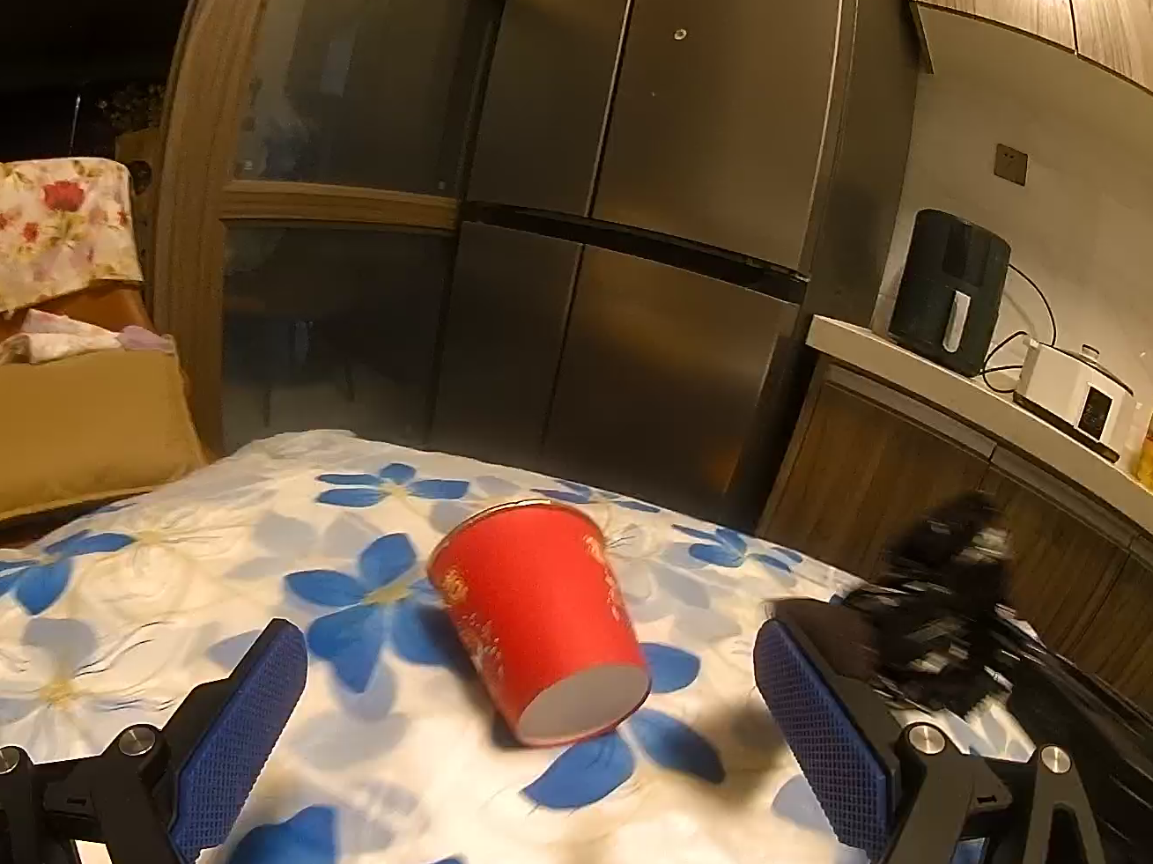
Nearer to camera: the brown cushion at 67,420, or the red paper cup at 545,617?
red paper cup

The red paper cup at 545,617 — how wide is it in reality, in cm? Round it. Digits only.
6

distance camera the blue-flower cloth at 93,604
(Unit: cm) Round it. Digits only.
18

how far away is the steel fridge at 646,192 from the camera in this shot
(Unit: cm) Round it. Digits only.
73

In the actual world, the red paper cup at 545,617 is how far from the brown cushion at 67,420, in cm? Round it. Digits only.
67

